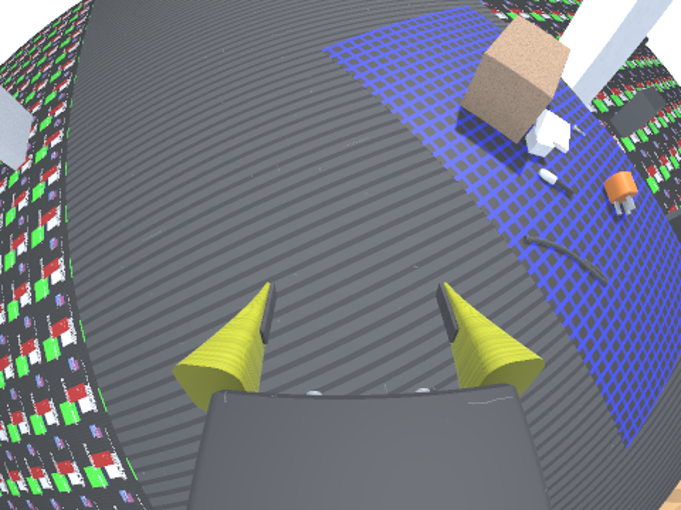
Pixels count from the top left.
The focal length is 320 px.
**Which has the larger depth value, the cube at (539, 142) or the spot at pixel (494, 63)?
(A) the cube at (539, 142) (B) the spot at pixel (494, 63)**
(A) the cube at (539, 142)

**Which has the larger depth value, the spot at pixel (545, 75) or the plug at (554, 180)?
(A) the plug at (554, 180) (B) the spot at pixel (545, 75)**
(A) the plug at (554, 180)

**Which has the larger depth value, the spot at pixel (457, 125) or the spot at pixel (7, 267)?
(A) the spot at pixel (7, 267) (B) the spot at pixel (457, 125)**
(A) the spot at pixel (7, 267)

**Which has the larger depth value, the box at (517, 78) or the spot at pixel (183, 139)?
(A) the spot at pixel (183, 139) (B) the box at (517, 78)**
(A) the spot at pixel (183, 139)

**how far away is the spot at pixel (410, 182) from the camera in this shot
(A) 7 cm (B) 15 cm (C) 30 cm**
(C) 30 cm

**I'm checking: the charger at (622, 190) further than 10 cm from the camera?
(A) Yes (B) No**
(A) Yes

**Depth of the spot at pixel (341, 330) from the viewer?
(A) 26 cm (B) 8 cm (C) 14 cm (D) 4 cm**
(A) 26 cm

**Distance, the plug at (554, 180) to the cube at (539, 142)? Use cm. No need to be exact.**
5 cm

